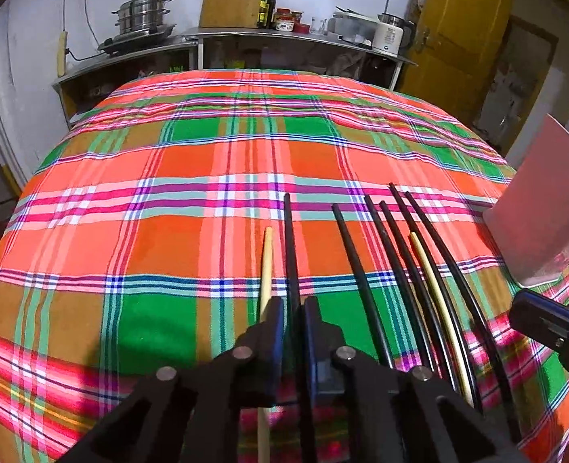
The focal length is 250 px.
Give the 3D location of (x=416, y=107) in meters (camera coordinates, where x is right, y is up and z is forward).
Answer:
(0.271, 0.262, 0.419)

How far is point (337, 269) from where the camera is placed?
14.3cm

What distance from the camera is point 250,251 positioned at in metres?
0.141

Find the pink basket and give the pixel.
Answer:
[545,213]

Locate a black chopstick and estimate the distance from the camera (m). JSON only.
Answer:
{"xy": [290, 245], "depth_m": 0.149}

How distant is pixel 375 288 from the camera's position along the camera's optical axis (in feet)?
0.451

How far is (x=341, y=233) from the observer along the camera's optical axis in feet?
0.524

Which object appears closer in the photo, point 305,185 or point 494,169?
point 305,185

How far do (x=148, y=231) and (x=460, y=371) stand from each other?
8.24 inches

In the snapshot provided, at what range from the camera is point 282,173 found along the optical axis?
0.186 metres

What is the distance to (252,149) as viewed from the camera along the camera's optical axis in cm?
19.8

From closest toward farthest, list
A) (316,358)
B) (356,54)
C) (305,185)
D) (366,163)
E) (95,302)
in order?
(316,358)
(95,302)
(305,185)
(366,163)
(356,54)

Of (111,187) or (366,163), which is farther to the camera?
(366,163)

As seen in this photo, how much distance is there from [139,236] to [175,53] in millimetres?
1105

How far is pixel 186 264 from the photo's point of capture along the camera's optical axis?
0.424 ft

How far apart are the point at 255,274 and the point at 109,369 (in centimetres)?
9.6

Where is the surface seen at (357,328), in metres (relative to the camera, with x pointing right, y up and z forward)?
(0.039, -0.051, 0.122)

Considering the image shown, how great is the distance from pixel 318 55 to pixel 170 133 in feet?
4.577

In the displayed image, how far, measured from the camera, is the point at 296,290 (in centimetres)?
13.1
